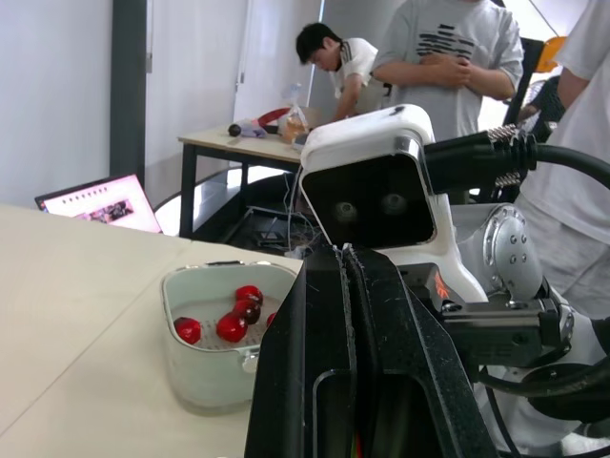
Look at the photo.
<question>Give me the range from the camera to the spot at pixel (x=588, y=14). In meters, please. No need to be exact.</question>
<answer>0.87 m</answer>
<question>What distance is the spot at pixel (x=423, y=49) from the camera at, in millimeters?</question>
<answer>1139 mm</answer>
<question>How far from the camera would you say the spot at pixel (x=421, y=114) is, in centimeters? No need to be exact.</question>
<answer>13 cm</answer>
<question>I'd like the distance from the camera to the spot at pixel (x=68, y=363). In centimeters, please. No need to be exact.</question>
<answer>36 cm</answer>
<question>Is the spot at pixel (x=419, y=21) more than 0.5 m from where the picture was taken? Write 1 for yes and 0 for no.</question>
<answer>1</answer>
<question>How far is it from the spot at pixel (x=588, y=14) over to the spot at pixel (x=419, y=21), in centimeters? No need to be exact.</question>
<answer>42 cm</answer>
